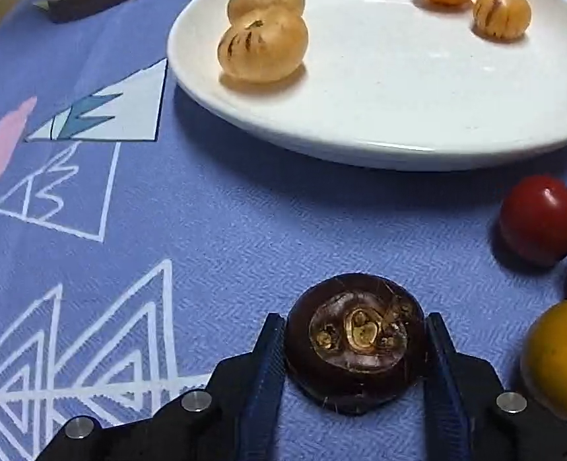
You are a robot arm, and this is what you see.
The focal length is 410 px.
### Range to pixel [444, 98]?
Around 18.2 centimeters.

### Range to pixel [103, 221]?
Around 17.2 centimeters.

### Range to pixel [424, 406]?
Around 10.9 centimeters.

### Range to pixel [309, 406]?
Around 11.5 centimeters.

### Range to pixel [200, 392]?
Around 8.5 centimeters.

### Range to pixel [461, 392]?
Around 7.8 centimeters.

### Kindly provide the distance between pixel [309, 406] and pixel [81, 271].
Around 10.9 centimeters.

### How far away does pixel [81, 271] sit from the point where this was shot?
Around 15.8 centimeters.

